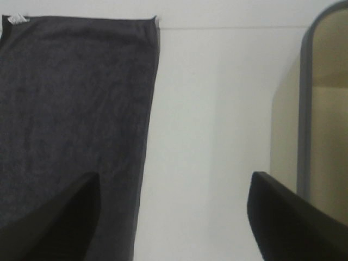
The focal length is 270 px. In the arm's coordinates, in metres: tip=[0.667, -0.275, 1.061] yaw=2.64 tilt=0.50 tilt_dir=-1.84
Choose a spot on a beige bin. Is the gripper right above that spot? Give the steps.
Beige bin: at (326, 108)
Spot straight below the gripper: (194, 163)
Gap right in the image ≈ 0.208 m
Gap up in the image ≈ 0.087 m
Image right, in the arm's axes = (cos(yaw), sin(yaw)) = (cos(2.64), sin(2.64)) = (-0.877, 0.481)
Image up, in the arm's axes = (-sin(yaw), cos(yaw)) = (-0.481, -0.877)
Move = gap right × image right + gap up × image up = 0.208 × (-0.877, 0.481) + 0.087 × (-0.481, -0.877) = (-0.224, 0.024) m
New position = tip + move = (0.667, -0.275) + (-0.224, 0.024) = (0.443, -0.251) m
Distance to move = √((-0.224)² + 0.024²) = 0.225 m
Lined up (within 0.02 m)? 0.225 ≥ 0.02, so no
